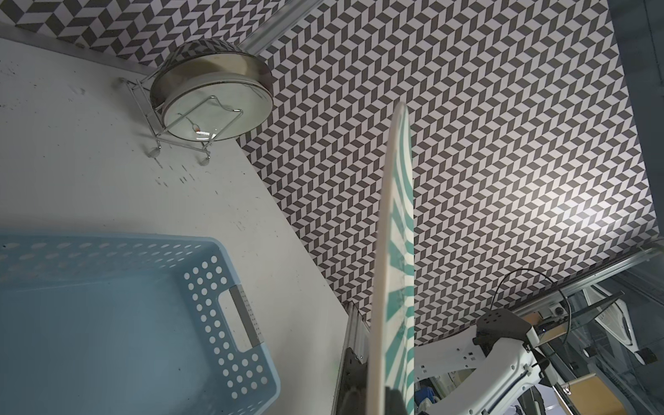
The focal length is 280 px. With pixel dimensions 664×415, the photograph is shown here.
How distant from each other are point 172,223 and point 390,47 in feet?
1.88

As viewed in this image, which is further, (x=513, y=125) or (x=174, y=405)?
(x=513, y=125)

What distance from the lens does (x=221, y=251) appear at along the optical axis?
0.37 metres

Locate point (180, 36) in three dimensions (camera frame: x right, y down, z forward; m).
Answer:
(-0.284, -0.298, 0.582)

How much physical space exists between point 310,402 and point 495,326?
37.1 cm

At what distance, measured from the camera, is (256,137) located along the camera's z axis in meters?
0.77

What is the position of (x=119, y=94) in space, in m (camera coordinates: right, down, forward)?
(-0.342, -0.167, 0.495)

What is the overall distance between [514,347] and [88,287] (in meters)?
0.60

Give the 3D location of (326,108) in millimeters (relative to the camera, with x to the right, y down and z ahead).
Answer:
(-9, -225, 725)

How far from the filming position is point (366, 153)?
2.399 feet

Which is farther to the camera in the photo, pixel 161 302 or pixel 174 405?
pixel 161 302

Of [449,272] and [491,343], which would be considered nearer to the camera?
[491,343]

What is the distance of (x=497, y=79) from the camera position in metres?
0.65

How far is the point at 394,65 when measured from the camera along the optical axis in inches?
26.70

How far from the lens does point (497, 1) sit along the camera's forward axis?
620mm

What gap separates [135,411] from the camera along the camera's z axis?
277mm

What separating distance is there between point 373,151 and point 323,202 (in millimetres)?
182

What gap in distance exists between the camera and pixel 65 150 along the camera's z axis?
37.0 cm

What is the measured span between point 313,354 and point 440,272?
0.41m

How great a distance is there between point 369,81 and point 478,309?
0.65 metres

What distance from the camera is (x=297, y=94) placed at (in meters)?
0.73

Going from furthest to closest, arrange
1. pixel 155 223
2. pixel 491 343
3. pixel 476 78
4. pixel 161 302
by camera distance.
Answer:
pixel 476 78 → pixel 491 343 → pixel 155 223 → pixel 161 302

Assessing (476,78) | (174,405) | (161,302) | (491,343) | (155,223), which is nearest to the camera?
(174,405)
